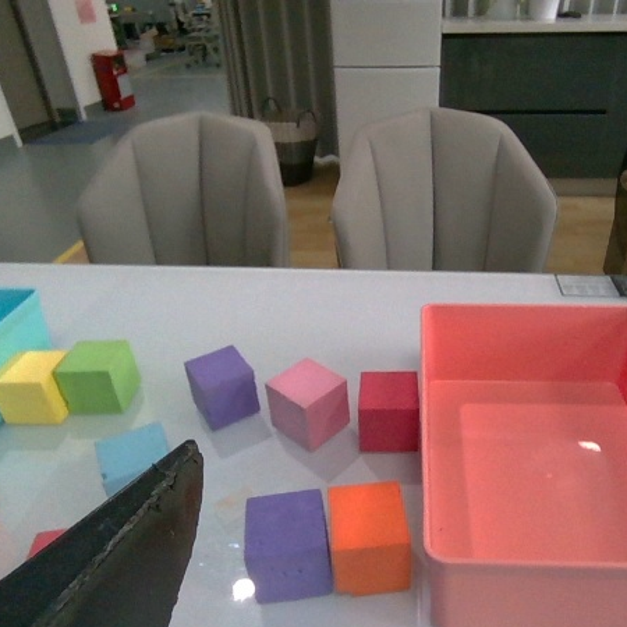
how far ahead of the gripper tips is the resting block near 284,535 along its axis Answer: About 21.1 centimetres.
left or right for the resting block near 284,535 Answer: Left.
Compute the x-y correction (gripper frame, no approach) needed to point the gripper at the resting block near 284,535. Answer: 8.5 centimetres left; 26.6 centimetres down.
